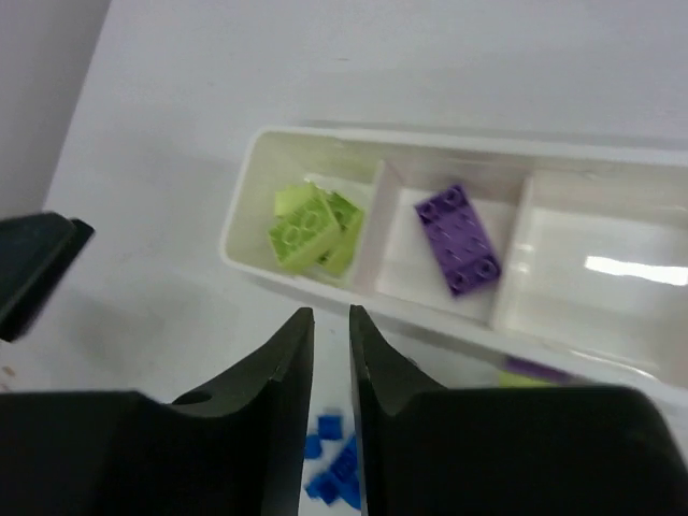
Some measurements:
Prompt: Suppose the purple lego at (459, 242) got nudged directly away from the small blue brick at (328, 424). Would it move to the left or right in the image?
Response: right

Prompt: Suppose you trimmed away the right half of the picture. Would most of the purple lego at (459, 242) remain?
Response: no

